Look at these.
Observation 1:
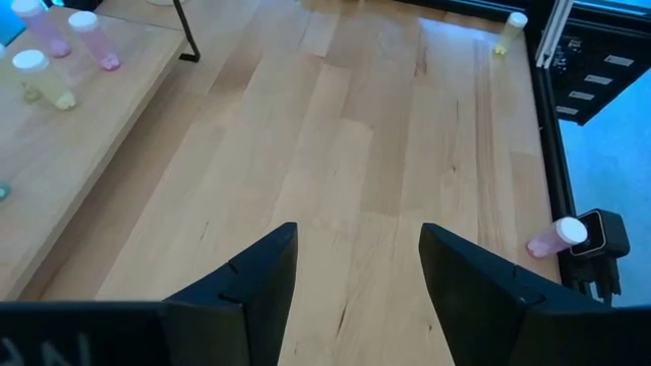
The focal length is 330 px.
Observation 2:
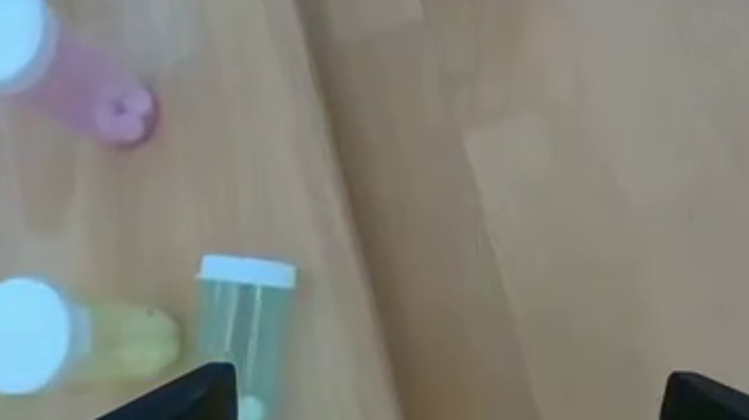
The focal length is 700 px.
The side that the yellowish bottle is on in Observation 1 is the left.
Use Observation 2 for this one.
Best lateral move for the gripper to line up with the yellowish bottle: left.
